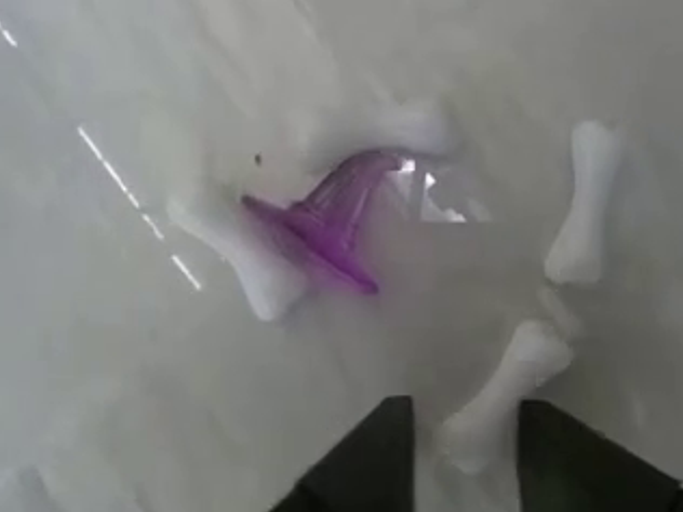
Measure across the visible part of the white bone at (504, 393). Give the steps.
Real size ≈ 2.6 cm
Edges: (450, 460), (555, 331)
Size in the image = sqrt((555 - 450)^2 + (460 - 331)^2) = 166 px
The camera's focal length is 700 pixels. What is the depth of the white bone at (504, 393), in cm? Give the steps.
Distance = focal length * real size / size in the image = 700 * 2.6 / 166 = 11.0 cm
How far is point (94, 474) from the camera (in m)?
0.112
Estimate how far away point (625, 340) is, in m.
0.109
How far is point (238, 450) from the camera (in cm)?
11.1
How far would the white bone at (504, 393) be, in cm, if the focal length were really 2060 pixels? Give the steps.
Distance = focal length * real size / size in the image = 2060 * 2.6 / 166 = 32.3 cm
